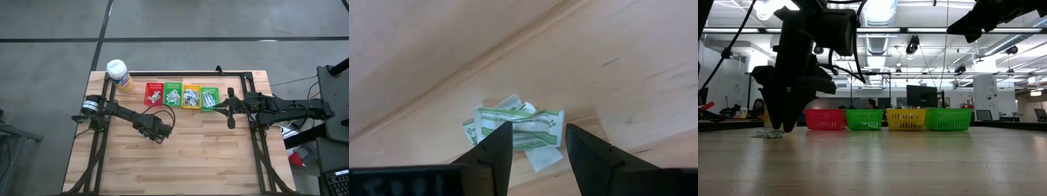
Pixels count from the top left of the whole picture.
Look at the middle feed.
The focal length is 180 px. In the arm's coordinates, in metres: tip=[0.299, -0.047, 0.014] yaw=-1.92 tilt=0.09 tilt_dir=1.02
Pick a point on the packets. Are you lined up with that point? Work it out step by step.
Packets: at (519, 130)
Spot straight below the gripper: (541, 124)
Gap right in the picture ≈ -0.016 m
Gap up in the picture ≈ -0.006 m
Picture right, in the arm's axes = (cos(yaw), sin(yaw)) = (cos(-1.92), sin(-1.92)) = (-0.342, -0.940)
Picture up, in the arm's axes = (-sin(yaw), cos(yaw)) = (0.940, -0.342)
Move = gap right × picture right + gap up × picture up = -0.016 × (-0.342, -0.940) + (-0.006) × (0.940, -0.342) = (0.000, 0.017) m
Goal = tip + move = (0.299, -0.047) + (0.000, 0.017) = (0.299, -0.030) m
Distance to move = √(0.000² + 0.017²) = 0.017 m
Lined up (within 0.02 m)? 0.017 < 0.02, so yes
